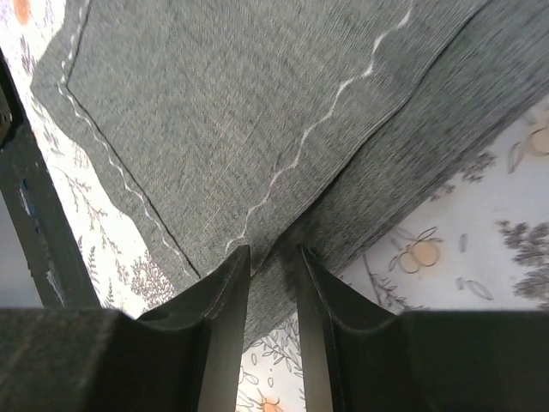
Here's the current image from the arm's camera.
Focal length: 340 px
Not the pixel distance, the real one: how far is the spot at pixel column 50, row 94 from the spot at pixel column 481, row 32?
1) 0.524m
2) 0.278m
2
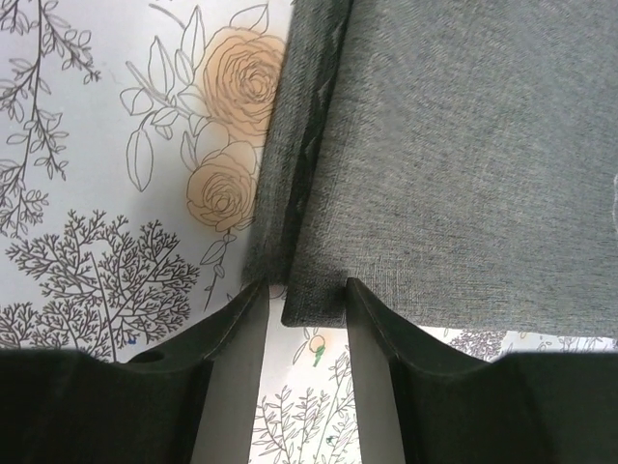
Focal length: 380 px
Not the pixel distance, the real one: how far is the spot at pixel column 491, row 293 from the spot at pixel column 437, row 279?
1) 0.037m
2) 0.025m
1
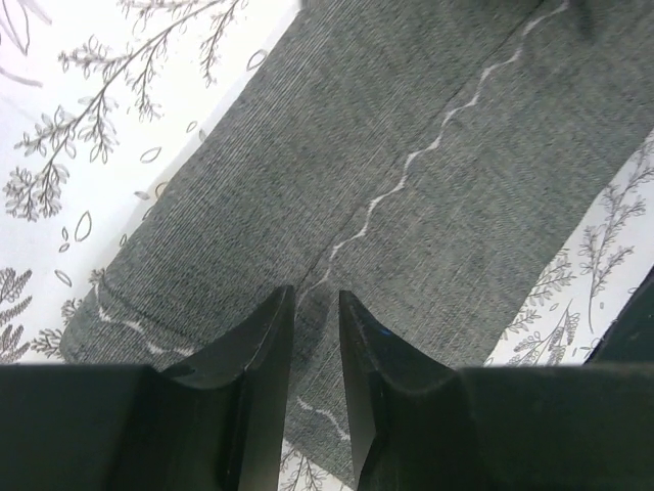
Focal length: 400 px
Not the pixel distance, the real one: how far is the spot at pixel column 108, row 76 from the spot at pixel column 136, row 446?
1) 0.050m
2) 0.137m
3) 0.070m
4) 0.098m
2
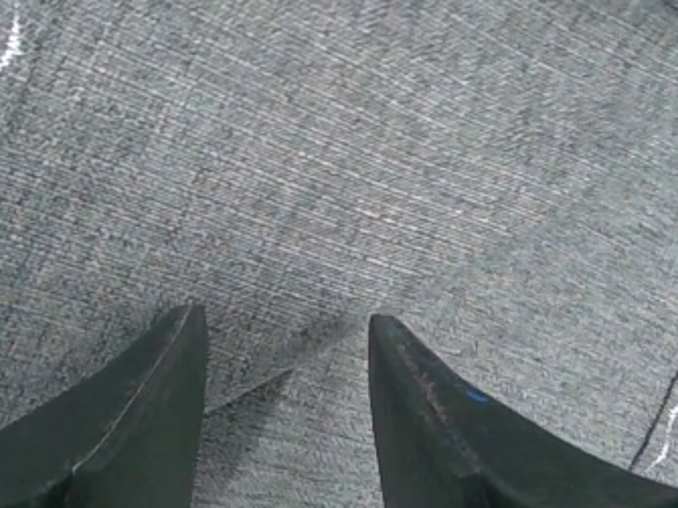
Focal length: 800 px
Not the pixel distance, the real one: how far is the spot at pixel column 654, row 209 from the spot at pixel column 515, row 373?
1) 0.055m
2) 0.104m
1
